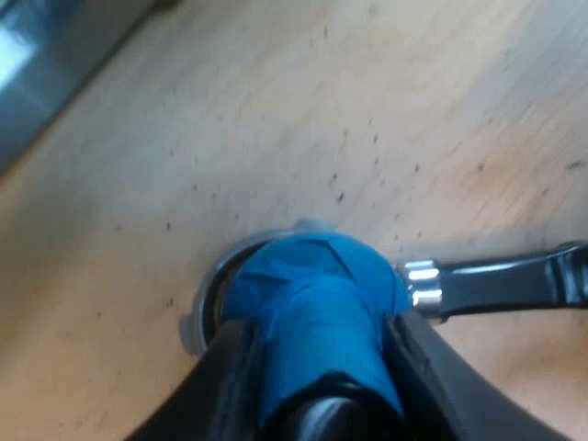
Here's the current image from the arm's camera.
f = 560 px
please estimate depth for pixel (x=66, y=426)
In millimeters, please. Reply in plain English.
Pixel (x=66, y=426) appears at a camera distance of 199 mm.
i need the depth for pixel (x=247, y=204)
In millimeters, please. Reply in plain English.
From the lens, pixel (x=247, y=204) is about 221 mm away.
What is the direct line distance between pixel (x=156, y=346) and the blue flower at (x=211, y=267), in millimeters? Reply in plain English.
I can't tell, because I don't see any blue flower.
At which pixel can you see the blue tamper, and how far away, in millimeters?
(x=313, y=293), 119 mm
